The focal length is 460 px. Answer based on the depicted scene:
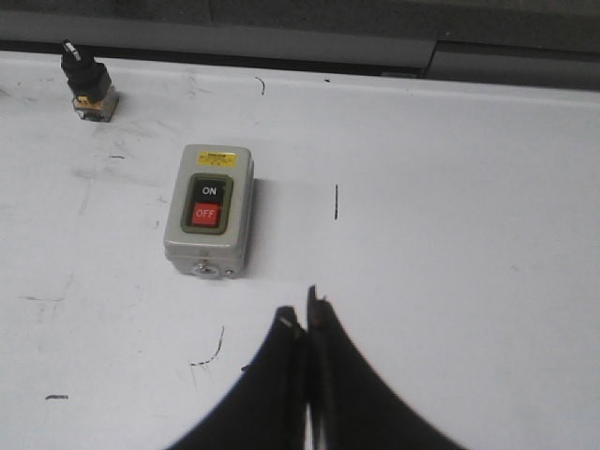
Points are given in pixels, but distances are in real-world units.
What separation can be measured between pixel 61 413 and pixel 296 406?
0.305 m

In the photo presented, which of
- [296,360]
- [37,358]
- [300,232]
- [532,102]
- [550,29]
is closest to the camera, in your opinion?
[296,360]

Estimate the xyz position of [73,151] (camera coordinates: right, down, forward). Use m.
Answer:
(-0.208, -0.058, 0.432)

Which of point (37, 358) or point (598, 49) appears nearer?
point (37, 358)

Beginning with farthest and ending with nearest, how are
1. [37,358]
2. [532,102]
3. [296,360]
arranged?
[532,102], [37,358], [296,360]

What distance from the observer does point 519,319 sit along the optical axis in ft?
1.183

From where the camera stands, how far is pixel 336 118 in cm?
46.6

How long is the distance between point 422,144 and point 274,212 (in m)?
0.163

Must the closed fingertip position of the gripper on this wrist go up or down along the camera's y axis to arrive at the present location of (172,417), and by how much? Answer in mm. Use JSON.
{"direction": "down", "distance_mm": 106}

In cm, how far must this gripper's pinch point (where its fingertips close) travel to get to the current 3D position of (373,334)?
24.8

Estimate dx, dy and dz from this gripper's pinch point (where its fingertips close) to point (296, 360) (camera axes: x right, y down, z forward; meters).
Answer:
(-0.003, -0.005, -0.030)

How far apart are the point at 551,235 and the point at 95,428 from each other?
38.6 cm

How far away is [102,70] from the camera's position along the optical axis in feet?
1.389

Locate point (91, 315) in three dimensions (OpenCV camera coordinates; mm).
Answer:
(-155, 76, 351)

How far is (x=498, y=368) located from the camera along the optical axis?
34.0 centimetres

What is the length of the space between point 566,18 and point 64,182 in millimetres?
471

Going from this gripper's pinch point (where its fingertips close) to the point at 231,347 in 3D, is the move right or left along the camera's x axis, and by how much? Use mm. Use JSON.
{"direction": "left", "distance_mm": 52}

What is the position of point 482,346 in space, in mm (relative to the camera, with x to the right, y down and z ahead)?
(139, 99, 349)

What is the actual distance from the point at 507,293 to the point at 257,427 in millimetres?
354

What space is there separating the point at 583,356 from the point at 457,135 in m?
0.222

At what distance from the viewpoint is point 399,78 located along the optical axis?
19.66 inches

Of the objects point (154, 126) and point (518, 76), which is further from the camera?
point (518, 76)

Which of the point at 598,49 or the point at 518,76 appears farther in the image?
the point at 518,76

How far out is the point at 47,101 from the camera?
0.463 metres

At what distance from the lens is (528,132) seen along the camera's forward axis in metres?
0.463

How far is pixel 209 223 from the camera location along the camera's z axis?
0.336 meters

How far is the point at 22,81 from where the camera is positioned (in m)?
0.477
